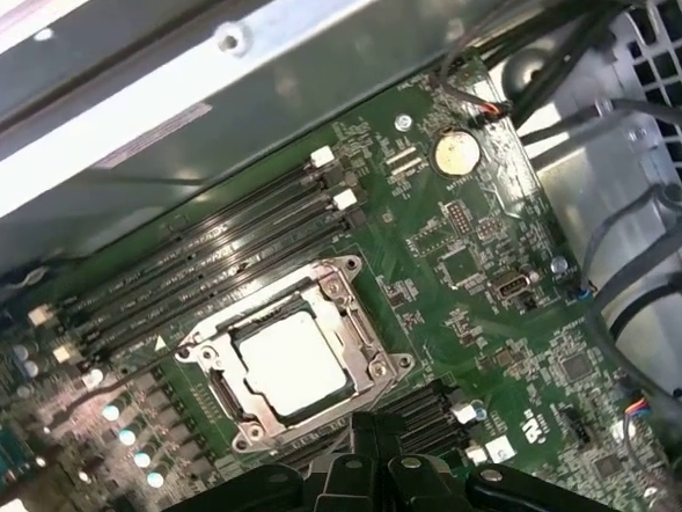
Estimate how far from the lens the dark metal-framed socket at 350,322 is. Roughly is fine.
0.22 metres
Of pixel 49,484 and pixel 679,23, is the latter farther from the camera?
no
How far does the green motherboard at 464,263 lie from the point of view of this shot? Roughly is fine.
0.22 metres
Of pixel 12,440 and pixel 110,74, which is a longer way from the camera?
pixel 12,440
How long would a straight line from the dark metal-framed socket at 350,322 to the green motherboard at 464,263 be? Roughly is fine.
0.06 metres
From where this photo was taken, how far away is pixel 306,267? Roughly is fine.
0.22 metres
